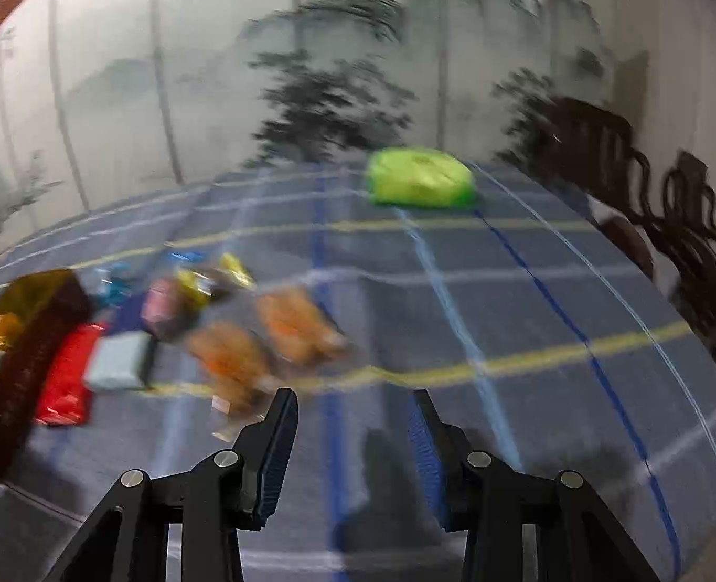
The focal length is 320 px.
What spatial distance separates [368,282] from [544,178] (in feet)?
3.709

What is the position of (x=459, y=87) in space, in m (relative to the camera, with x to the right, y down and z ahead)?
(0.367, -0.743, 0.962)

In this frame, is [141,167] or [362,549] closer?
[362,549]

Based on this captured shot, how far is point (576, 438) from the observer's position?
154mm

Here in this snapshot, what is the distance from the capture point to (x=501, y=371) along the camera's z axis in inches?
7.94

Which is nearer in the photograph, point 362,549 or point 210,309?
point 362,549

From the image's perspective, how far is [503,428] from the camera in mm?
168

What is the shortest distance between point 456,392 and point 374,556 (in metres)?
0.112

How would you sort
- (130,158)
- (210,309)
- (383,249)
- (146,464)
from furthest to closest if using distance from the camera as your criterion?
(130,158) > (383,249) > (210,309) > (146,464)

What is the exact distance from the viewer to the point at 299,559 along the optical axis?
0.112 metres

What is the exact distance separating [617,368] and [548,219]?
27.4cm

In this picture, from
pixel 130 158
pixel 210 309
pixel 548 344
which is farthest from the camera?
pixel 130 158

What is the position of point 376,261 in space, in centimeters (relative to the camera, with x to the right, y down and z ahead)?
(1.8, -2.9, 31.0)

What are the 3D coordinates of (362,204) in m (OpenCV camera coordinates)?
(0.006, -0.116, 0.421)

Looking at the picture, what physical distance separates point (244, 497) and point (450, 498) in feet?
0.160

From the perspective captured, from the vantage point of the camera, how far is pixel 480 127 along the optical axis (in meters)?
1.069

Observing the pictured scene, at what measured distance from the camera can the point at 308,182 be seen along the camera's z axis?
0.498m

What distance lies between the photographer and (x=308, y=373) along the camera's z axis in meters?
0.205

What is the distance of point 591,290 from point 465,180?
20.3 cm

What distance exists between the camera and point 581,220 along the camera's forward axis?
0.409 m

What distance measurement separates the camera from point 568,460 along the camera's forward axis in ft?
0.472

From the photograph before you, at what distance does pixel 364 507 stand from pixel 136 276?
33.5 centimetres
